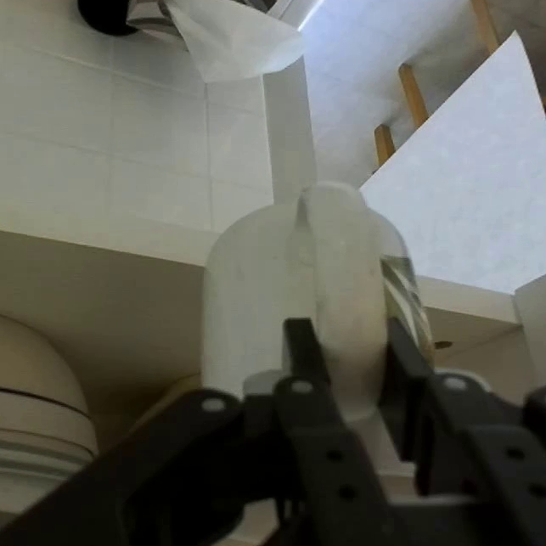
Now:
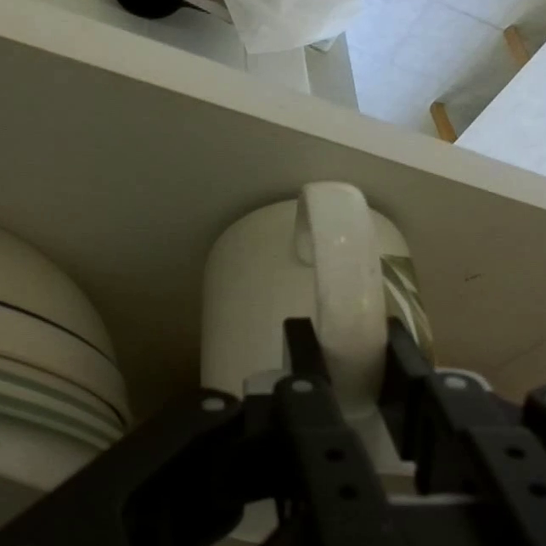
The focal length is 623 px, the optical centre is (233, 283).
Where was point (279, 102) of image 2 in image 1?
[196, 245]
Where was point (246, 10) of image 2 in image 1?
[201, 44]
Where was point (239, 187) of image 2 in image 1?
[171, 294]
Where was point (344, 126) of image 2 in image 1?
hidden
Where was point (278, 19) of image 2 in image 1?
[229, 54]
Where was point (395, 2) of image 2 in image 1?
out of view
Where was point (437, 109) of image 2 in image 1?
[405, 71]
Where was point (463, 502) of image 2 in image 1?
on the gripper
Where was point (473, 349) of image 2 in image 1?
hidden
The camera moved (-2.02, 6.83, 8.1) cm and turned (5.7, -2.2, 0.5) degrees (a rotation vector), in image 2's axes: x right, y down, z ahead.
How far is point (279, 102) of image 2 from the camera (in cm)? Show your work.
Same point in image 1: (196, 245)
Lens distortion: small
With the camera's turn undone = (196, 245) rotated by (-5.7, 2.2, -0.5) degrees = (220, 307)
Parallax in y = 307 − 102 = 205 px
Pixels from centre = 307 − 283 = 24 px
Depth = (focal length × move down − pixels from centre × move ahead) / parallax = (623 × 6.83 − 24 × 8.1) / 205 = (4255.09 − 194.4) / 205 = 4060.69 / 205 = 19.8 cm
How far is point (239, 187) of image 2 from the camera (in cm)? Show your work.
Same point in image 1: (171, 294)
Lens distortion: small
With the camera's turn undone = (171, 294) rotated by (-5.7, 2.2, -0.5) degrees = (195, 357)
Parallax in y = 357 − 187 = 170 px
Pixels from centre = 357 − 283 = 74 px
Depth = (focal length × move down − pixels from centre × move ahead) / parallax = (623 × 6.83 − 74 × 8.1) / 170 = (4255.09 − 599.4) / 170 = 3655.69 / 170 = 21.5 cm
